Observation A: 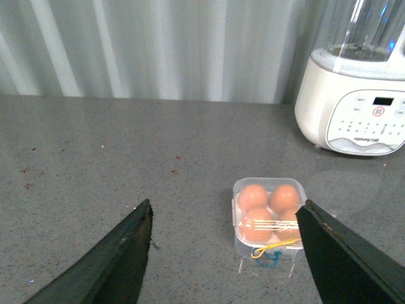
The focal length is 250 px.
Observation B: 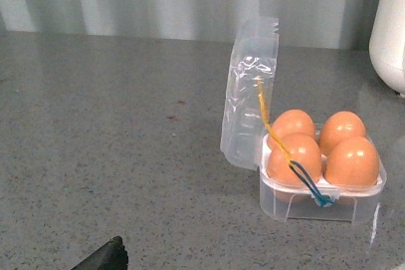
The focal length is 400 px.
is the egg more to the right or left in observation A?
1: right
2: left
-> 1
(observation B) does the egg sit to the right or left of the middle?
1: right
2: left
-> 1
